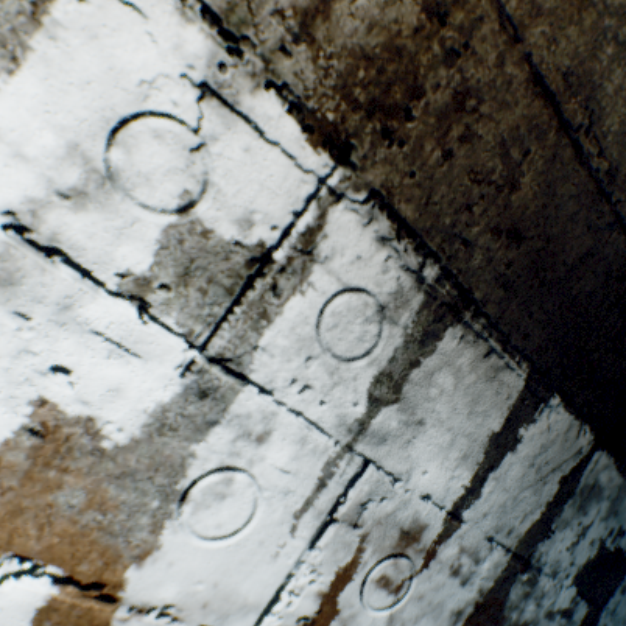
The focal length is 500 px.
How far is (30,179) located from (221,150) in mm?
209

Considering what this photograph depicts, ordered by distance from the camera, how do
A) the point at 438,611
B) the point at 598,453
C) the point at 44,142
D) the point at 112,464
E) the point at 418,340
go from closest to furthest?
the point at 44,142
the point at 112,464
the point at 418,340
the point at 438,611
the point at 598,453

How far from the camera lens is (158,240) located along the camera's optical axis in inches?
25.7

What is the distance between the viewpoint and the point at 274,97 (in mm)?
689

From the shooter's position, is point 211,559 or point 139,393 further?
point 211,559

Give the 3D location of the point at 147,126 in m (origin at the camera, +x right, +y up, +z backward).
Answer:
(-0.18, 0.21, -0.64)

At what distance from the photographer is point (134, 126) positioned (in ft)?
2.08

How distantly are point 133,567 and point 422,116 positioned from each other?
0.76 m

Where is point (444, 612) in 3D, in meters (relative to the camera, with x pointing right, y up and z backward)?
(0.27, -0.61, -0.92)

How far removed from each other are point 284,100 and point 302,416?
433 mm

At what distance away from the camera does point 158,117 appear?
0.64m

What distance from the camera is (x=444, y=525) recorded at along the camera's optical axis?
2.92ft

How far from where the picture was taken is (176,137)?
2.13ft

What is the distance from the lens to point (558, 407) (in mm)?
974

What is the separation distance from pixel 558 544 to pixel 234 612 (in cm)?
75

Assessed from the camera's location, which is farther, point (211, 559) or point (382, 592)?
point (382, 592)

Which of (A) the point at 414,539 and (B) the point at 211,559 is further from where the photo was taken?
(A) the point at 414,539

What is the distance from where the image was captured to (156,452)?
675 mm

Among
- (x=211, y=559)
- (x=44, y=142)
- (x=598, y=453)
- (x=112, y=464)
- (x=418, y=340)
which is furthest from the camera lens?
(x=598, y=453)

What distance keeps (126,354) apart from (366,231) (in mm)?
370

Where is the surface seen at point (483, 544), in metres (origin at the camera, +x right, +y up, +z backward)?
(0.35, -0.48, -0.94)

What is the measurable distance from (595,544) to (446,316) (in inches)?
30.7

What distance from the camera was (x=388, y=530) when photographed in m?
0.84
